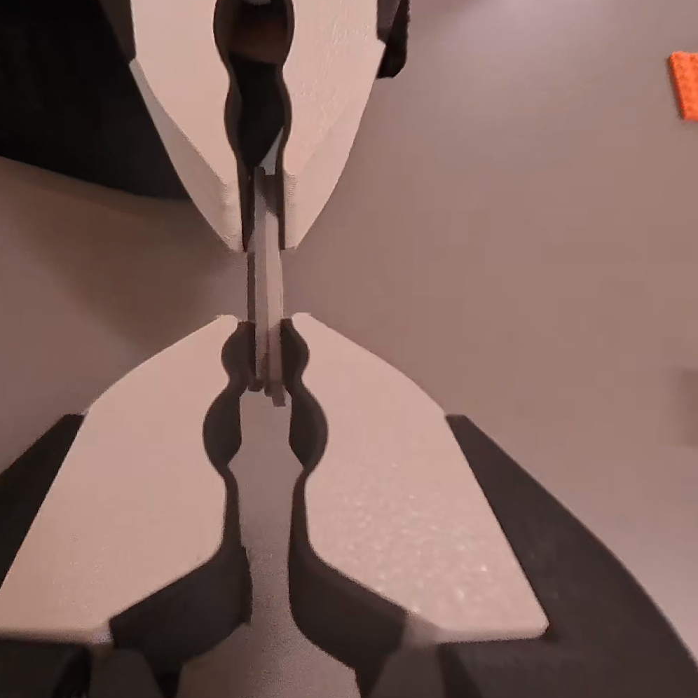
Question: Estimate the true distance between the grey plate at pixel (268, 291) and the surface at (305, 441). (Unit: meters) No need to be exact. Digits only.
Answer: 0.05

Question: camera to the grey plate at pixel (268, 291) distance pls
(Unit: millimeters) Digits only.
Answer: 140

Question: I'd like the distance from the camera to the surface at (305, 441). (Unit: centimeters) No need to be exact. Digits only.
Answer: 10

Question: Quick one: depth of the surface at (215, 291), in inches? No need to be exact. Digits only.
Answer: 9

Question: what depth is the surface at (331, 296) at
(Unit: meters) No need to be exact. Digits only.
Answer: 0.25

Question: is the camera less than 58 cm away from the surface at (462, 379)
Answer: Yes.

